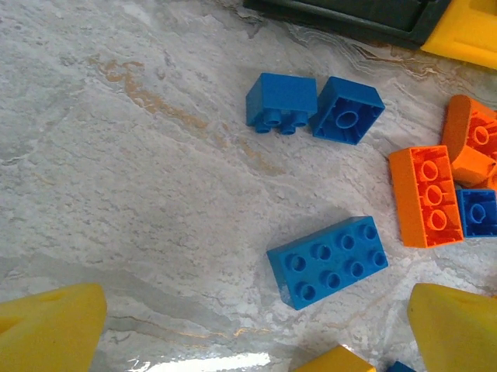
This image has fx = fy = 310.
Question: Pushing the small blue brick at (314,266) over toward the orange brick at (422,176): right or left, camera view?
Answer: right

Question: When passing the orange brick at (422,176) over to the small blue brick at (314,266), does the object travel rightward in the photo?
Answer: no

Question: If the image is revealed gradually from the bottom up, which of the orange brick at (422,176) or the small blue brick at (314,266) appears first?
Answer: the small blue brick

Question: Which of the orange brick at (422,176) or the small blue brick at (314,266) survives longer if the picture is cropped downward from its top?
Answer: the small blue brick

